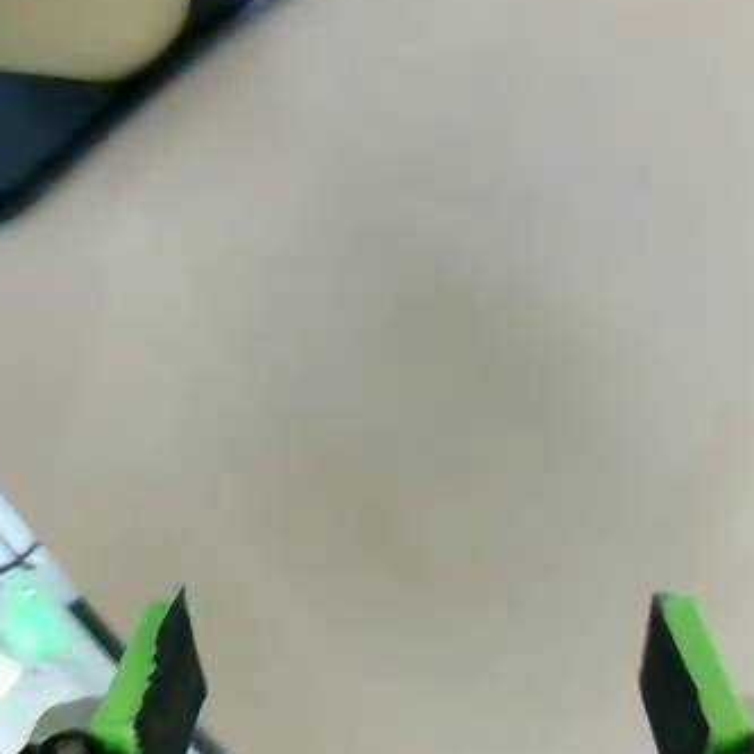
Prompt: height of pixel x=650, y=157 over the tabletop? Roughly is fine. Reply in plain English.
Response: Measured up from the tabletop, pixel x=650, y=157 is at 0 cm.

